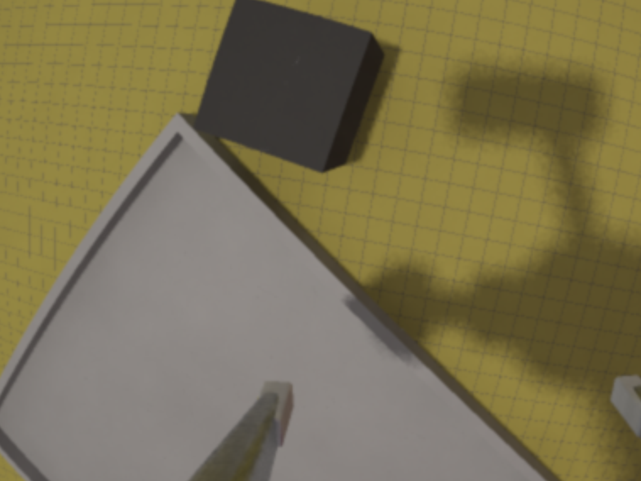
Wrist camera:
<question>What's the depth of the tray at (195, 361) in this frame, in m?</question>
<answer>Roughly 0.269 metres.</answer>
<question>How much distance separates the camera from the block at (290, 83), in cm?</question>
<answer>Approximately 18.0 centimetres.</answer>
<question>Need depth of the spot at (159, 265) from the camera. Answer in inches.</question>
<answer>The depth is 10.3 inches.</answer>
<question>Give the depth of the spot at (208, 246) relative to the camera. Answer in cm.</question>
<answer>It's roughly 25.4 centimetres from the lens.</answer>
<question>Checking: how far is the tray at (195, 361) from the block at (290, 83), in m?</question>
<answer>Just about 0.160 metres.</answer>
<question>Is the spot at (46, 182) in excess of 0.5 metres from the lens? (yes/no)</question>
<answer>no</answer>
